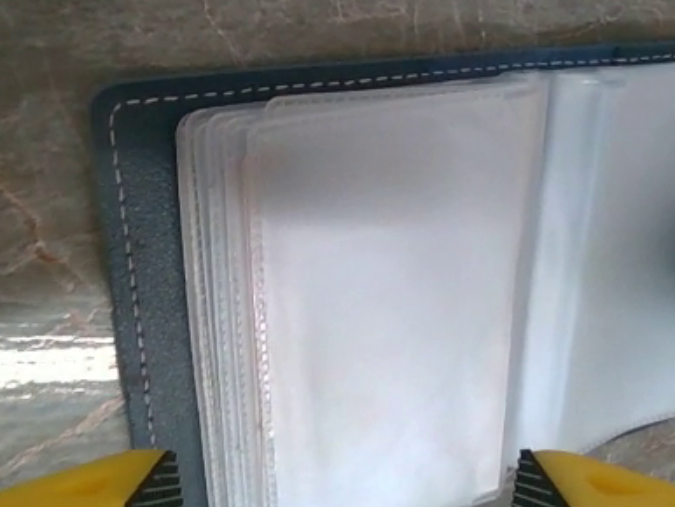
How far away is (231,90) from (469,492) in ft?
0.35

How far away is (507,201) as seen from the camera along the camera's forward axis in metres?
0.13

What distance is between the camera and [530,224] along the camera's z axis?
135mm

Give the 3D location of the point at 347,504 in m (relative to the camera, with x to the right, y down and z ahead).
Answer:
(0.002, 0.052, 0.144)

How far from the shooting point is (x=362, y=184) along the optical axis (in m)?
0.12

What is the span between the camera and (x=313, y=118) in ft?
0.36

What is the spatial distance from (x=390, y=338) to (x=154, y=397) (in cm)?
4.5

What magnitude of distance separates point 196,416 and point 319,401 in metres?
0.02

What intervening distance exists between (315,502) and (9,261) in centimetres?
7.5

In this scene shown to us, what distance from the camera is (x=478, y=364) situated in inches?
5.69

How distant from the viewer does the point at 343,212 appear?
117 millimetres

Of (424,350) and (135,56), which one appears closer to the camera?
(135,56)

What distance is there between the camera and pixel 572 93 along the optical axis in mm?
128

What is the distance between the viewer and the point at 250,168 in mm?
110

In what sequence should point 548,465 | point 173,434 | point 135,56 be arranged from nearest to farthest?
point 548,465 < point 135,56 < point 173,434

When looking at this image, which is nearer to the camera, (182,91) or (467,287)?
(182,91)

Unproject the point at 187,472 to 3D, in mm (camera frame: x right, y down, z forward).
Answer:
(-29, 43, 135)

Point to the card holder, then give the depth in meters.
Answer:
(144, 383), 0.124 meters
